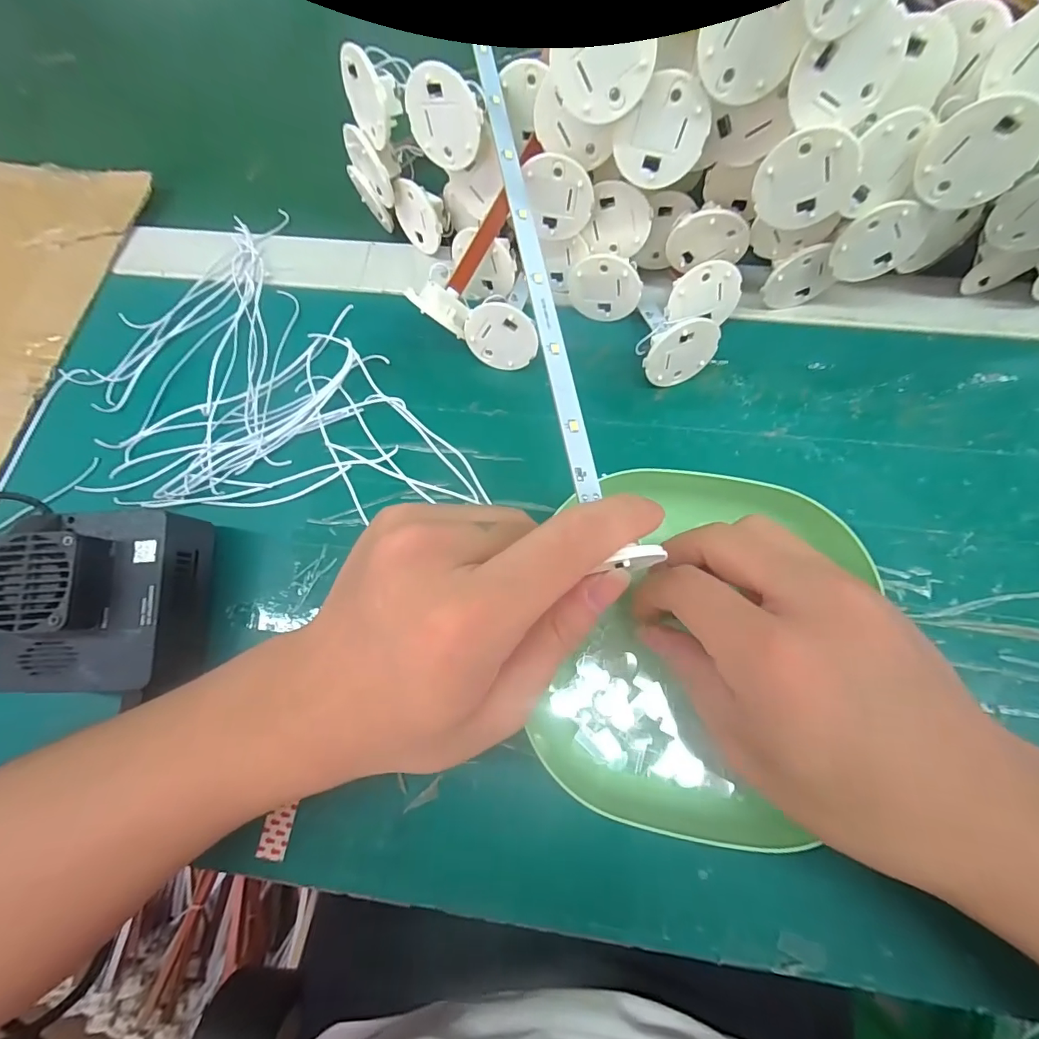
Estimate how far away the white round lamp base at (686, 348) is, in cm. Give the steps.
Edges: (643, 369), (720, 328)
Physical span ≈ 4.4 cm
Span in pixels = √((720 - 643)² + (369 - 328)²) = 87 px
Focal length ≈ 470 px
Distance from the camera = focal length · physical span / span in pixels = 470 · 4.4 / 87 = 23.8 cm
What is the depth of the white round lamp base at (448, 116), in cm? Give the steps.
Edges: (420, 63), (469, 166)
Physical span ≈ 5.3 cm
Span in pixels = √((469 - 420)² + (166 - 63)²) = 114 px
Distance from the camera = focal length · physical span / span in pixels = 470 · 5.3 / 114 = 21.9 cm
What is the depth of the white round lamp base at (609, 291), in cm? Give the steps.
Edges: (567, 286), (643, 286)
Physical span ≈ 4.1 cm
Span in pixels = 643 - 567 = 76 px
Distance from the camera = focal length · physical span / span in pixels = 470 · 4.1 / 76 = 25.4 cm
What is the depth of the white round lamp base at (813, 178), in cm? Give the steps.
Edges: (754, 178), (858, 178)
Physical span ≈ 4.4 cm
Span in pixels = 858 - 754 = 104 px
Distance from the camera = focal length · physical span / span in pixels = 470 · 4.4 / 104 = 19.9 cm
